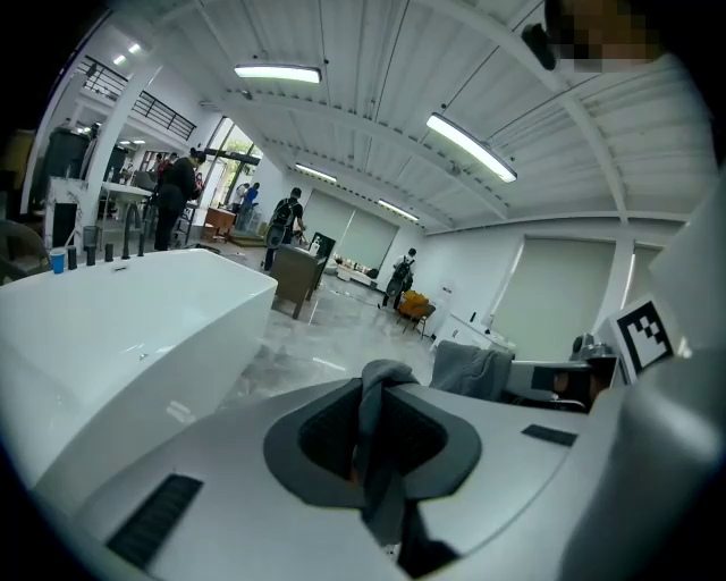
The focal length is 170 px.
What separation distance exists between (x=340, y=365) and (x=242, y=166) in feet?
22.597

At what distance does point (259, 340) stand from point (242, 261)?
2.603m

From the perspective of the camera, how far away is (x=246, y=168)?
169.76 inches

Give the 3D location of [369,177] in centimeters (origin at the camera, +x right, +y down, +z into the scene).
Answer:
(7.0, -284.5, 378.2)

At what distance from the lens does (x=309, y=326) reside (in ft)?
6.379

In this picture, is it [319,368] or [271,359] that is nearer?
[271,359]

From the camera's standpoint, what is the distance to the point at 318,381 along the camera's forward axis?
1.205m

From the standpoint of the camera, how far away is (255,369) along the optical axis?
1.023 metres

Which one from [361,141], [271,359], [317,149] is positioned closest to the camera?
[271,359]

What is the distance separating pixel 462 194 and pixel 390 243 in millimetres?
2356

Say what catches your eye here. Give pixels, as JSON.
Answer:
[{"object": "bathtub", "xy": [112, 329]}]

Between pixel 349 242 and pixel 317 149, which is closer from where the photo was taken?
pixel 317 149

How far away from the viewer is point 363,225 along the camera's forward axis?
4.696 m

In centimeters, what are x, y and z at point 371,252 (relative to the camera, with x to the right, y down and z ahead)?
(14.8, -115.4, 487.6)

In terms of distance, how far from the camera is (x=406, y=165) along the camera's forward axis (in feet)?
9.105

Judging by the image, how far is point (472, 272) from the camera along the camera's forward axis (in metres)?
3.250

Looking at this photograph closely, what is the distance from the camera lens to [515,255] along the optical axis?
2367 millimetres

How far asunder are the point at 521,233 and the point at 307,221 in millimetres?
5121
